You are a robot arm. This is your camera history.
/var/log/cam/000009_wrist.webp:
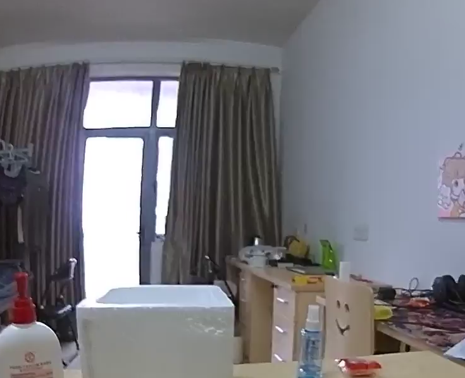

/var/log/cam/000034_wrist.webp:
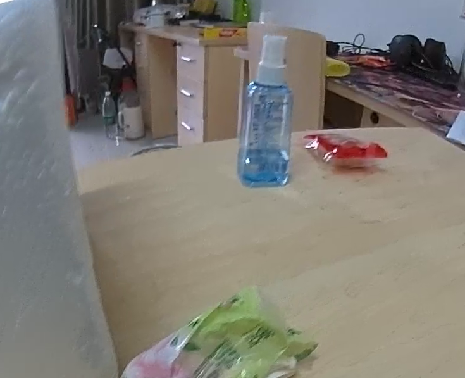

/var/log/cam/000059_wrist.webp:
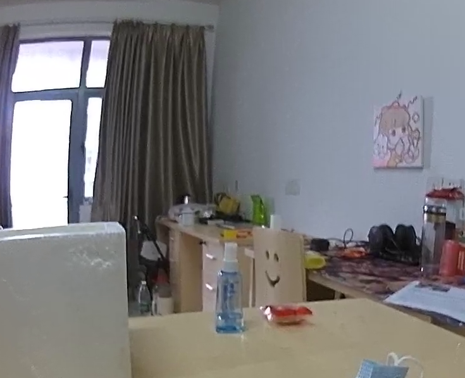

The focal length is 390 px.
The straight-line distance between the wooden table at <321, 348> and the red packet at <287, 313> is 10 centimetres.
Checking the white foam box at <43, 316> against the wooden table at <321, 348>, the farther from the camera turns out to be the wooden table.
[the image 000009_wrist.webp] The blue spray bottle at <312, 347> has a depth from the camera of 59 centimetres.
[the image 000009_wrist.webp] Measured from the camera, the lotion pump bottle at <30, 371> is 33 centimetres away.
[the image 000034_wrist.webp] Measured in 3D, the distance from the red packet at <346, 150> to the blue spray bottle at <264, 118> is 10 centimetres.
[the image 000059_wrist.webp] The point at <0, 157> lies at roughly 325 centimetres from the camera.
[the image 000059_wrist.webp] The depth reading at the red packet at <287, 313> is 56 centimetres.
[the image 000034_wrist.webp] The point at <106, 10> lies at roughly 294 centimetres from the camera.
